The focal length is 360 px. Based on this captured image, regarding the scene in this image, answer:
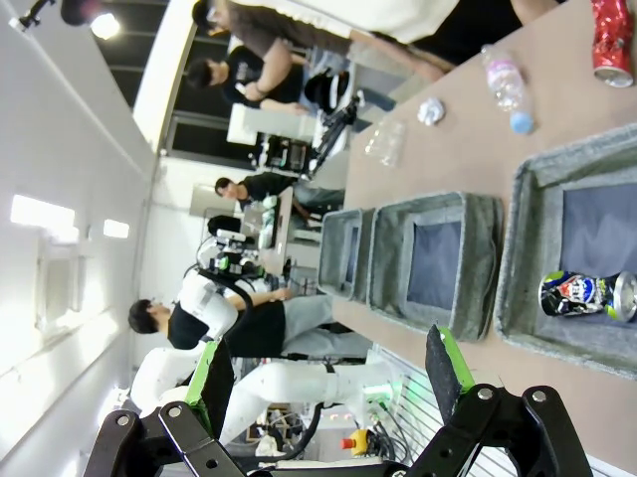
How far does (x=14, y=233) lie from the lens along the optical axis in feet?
5.77

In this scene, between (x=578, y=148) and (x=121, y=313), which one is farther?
(x=121, y=313)

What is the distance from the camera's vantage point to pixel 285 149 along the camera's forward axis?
5203mm

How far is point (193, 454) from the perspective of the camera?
0.08 m

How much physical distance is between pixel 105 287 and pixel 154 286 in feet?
6.05

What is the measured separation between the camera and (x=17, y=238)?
179.5 cm

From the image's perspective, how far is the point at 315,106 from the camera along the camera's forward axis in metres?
2.15

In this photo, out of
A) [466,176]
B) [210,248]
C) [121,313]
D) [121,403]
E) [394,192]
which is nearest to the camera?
[466,176]

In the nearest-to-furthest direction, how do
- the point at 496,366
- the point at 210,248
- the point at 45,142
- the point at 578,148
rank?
the point at 578,148 → the point at 496,366 → the point at 210,248 → the point at 45,142

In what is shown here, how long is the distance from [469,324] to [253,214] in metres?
2.65

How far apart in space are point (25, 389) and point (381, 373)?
7.679 feet

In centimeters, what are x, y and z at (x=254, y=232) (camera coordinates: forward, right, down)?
(298.9, -50.5, -12.5)

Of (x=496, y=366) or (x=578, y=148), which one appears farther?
(x=496, y=366)

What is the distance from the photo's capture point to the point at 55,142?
2208 millimetres

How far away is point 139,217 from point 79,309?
2.87m

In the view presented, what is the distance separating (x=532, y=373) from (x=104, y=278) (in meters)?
4.34

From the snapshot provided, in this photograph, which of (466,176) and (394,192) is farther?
(394,192)

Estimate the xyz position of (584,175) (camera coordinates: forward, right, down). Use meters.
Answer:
(0.332, 0.309, -0.082)

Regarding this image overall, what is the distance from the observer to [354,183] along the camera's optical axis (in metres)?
1.12

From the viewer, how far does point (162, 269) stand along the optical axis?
5.65 meters

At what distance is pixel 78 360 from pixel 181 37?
16.779ft

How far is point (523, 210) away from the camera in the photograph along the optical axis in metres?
0.39

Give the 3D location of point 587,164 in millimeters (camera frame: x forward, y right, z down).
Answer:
(300, 286, -87)
